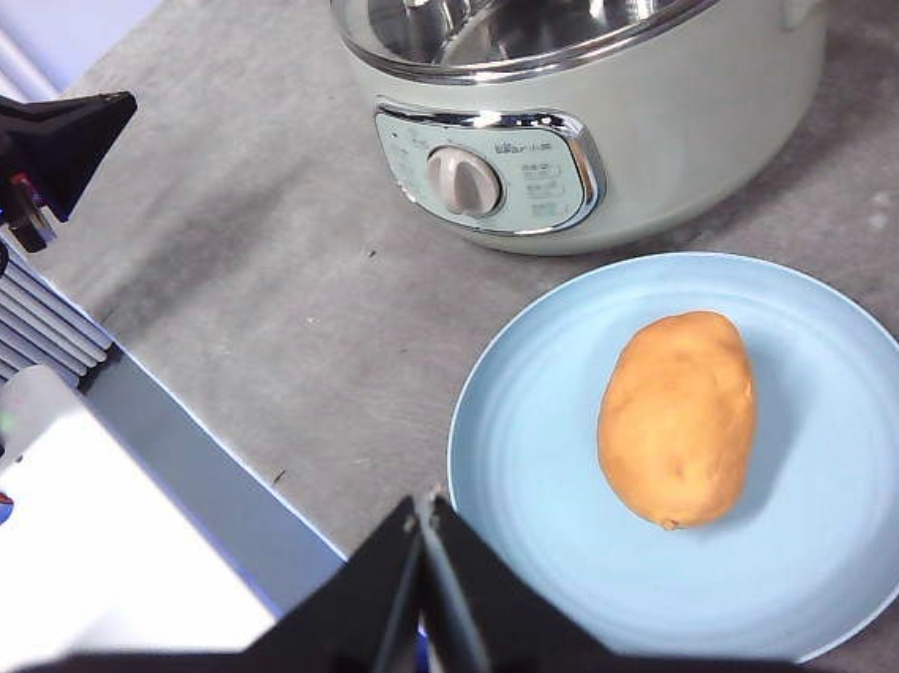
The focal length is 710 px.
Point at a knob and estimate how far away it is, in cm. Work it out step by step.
Pixel: (465, 182)
Edges: (439, 147), (486, 212)
Size in the image = √((486 - 439)² + (212 - 147)²) = 80 px
True size ≈ 3.9 cm
Distance = focal length · true size / size in the image = 710 · 3.9 / 80 = 34.6 cm
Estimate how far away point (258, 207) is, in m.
0.532
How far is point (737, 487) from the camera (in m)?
0.288
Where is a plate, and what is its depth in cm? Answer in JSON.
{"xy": [784, 577], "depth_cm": 28.7}
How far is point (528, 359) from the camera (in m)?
0.370
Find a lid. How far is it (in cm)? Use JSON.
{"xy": [556, 27], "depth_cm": 43.6}
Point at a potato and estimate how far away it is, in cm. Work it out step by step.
Pixel: (675, 425)
Edges: (676, 316), (676, 526)
Size in the image = 526 - 316 = 210 px
True size ≈ 8.8 cm
Distance = focal length · true size / size in the image = 710 · 8.8 / 210 = 29.8 cm
